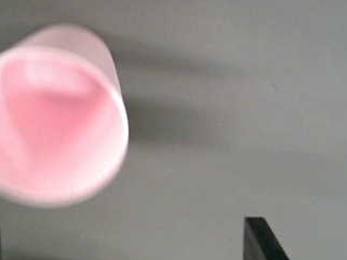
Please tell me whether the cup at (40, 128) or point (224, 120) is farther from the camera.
Point (224, 120)
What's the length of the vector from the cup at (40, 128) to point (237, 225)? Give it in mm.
173 millimetres
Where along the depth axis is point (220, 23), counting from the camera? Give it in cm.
25.5 centimetres
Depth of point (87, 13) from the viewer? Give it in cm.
24.3 centimetres
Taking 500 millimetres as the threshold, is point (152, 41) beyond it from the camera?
No
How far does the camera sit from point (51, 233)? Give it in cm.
31.5 centimetres
